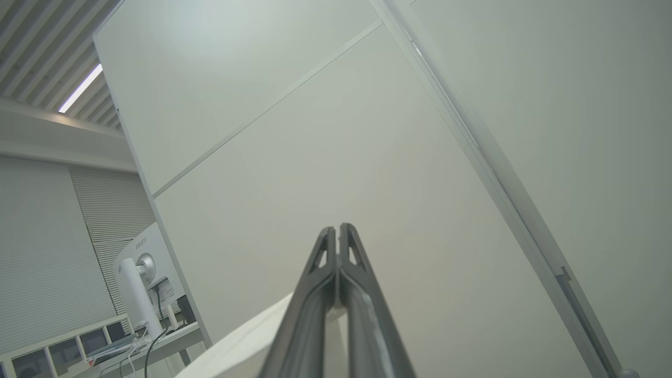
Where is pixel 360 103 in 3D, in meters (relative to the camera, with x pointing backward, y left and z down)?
(-0.674, -0.068, -0.221)

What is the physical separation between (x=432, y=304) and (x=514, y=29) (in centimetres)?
66.7

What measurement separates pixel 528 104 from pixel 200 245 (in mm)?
959

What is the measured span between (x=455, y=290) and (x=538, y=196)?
281mm

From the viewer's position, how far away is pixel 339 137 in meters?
0.687

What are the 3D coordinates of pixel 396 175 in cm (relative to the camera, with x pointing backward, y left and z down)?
(-64.4, -15.5, -3.1)

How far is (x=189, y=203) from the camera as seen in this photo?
2.692 feet

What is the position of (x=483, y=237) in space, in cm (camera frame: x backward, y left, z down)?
(-58.7, -34.1, 11.5)

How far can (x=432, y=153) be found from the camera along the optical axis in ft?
2.040

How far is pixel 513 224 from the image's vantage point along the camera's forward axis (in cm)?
57.3

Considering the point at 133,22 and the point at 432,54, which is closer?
the point at 432,54

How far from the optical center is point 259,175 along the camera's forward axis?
75.2cm

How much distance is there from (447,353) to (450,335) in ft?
0.141

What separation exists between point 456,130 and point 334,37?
1.332ft

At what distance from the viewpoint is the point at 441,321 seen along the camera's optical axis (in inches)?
23.68

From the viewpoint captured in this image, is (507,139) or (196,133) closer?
(507,139)

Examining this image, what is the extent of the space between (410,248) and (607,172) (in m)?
0.442

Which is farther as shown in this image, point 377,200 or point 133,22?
point 133,22

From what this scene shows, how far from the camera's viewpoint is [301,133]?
28.32 inches

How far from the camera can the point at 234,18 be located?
0.789 meters

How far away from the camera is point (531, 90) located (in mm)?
564
